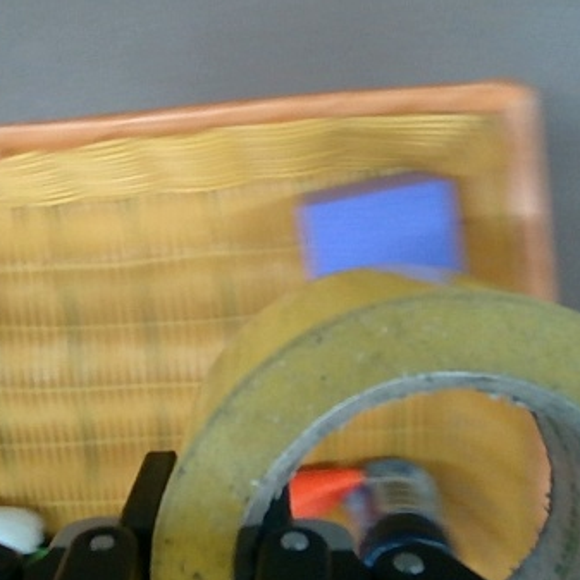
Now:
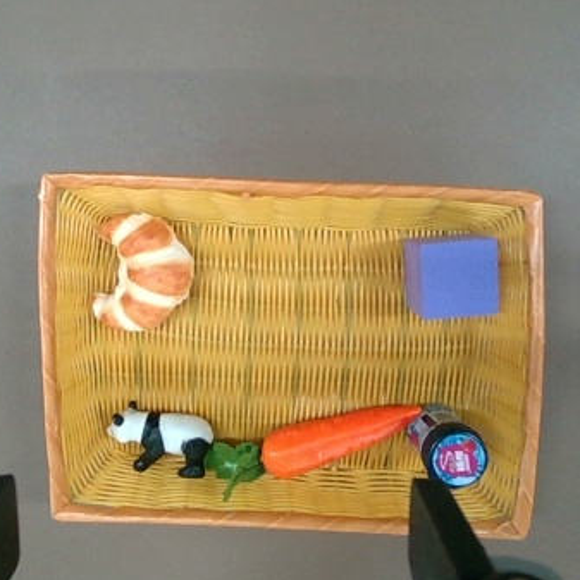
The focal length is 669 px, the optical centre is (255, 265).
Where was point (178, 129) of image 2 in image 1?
out of view
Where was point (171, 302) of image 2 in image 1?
out of view
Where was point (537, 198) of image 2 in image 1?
[522, 93]
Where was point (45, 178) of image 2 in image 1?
out of view
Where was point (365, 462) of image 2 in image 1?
hidden
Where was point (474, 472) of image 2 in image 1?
out of view
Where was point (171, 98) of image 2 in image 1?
out of view
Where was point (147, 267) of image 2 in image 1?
out of view
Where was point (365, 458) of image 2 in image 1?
hidden
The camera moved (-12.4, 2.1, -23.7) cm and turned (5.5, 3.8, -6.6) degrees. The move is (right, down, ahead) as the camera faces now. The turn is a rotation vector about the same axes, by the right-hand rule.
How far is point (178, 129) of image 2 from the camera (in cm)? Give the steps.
Match in image 1: out of view, so can't triangulate
Estimated depth ≈ 58.1 cm
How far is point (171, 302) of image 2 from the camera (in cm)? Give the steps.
Match in image 1: out of view, so can't triangulate
Estimated depth ≈ 54.7 cm
